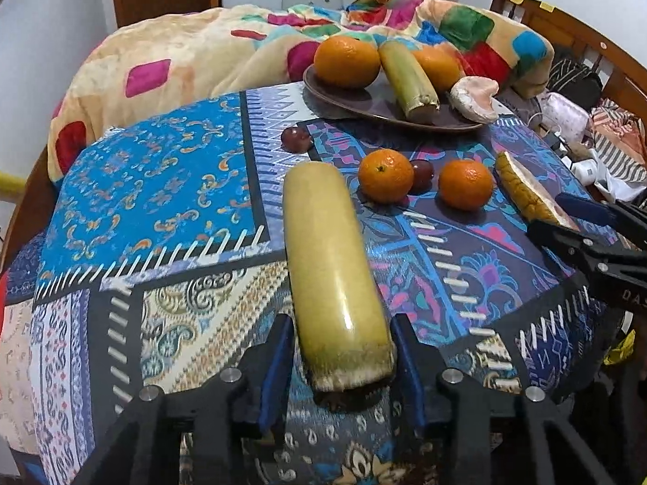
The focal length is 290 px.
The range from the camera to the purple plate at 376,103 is 246 mm.
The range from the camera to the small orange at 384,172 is 157 mm.
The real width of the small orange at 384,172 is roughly 33 mm.
